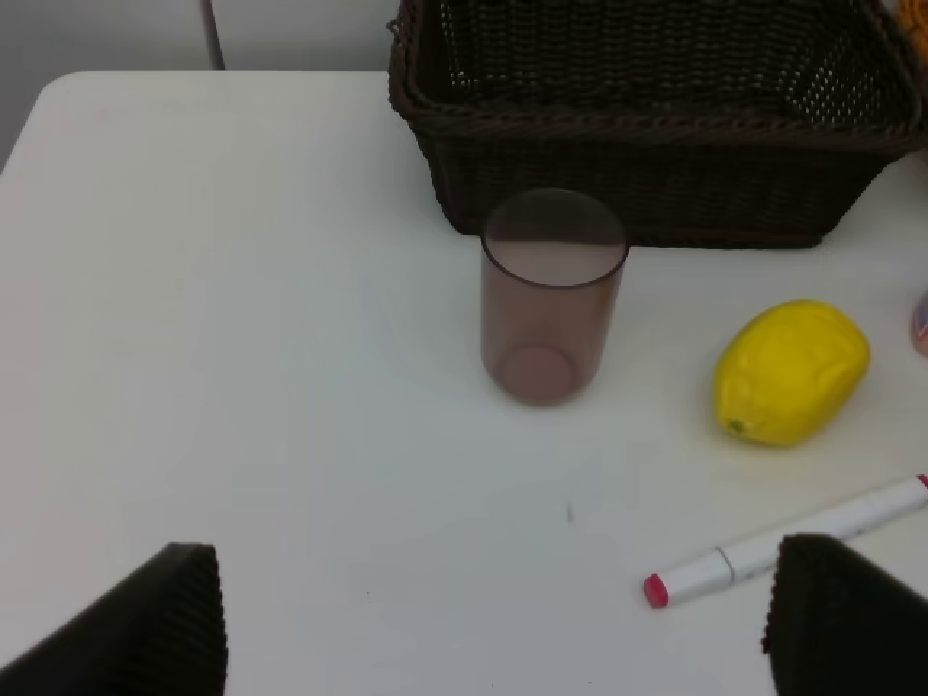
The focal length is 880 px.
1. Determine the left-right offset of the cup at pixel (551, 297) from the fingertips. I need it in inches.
right by 1.3 inches
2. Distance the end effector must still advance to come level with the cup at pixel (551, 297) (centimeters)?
25.9 centimeters
